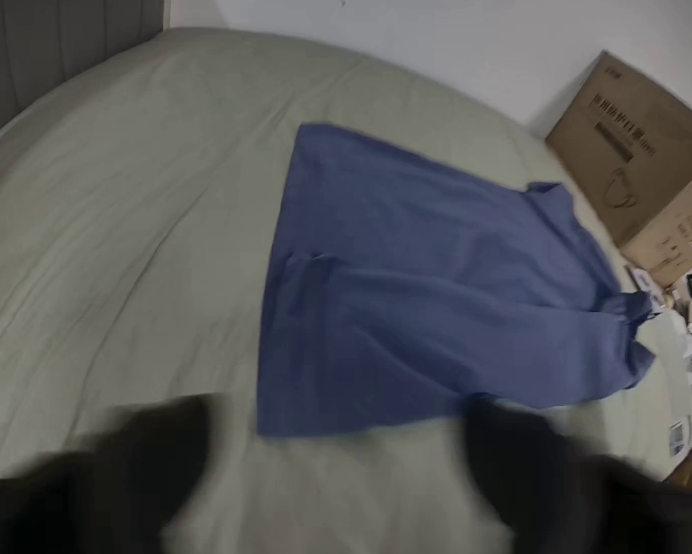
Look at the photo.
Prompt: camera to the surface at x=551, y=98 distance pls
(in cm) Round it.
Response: roughly 76 cm

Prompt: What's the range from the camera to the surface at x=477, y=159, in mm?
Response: roughly 473 mm

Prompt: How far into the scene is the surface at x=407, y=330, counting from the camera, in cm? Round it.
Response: roughly 23 cm

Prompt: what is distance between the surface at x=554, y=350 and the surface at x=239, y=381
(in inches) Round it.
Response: roughly 13 in

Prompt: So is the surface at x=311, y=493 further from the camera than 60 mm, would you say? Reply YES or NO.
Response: YES

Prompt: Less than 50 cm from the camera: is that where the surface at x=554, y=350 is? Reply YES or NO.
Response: YES

